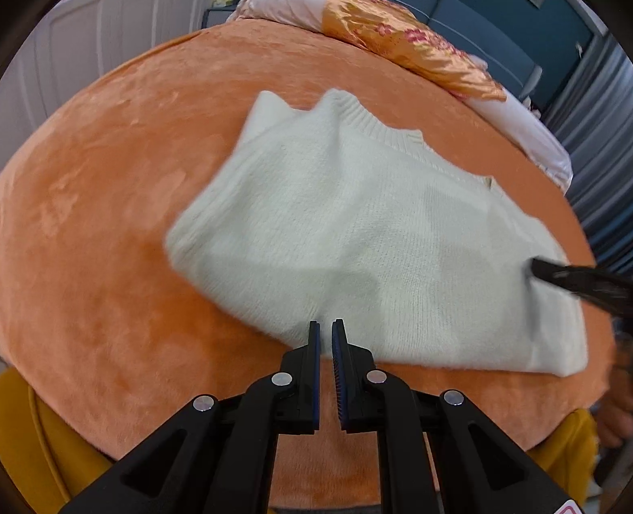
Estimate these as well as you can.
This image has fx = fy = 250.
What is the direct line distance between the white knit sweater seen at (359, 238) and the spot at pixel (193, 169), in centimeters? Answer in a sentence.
The distance is about 13.7 centimetres.

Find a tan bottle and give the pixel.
I can't spot any tan bottle.

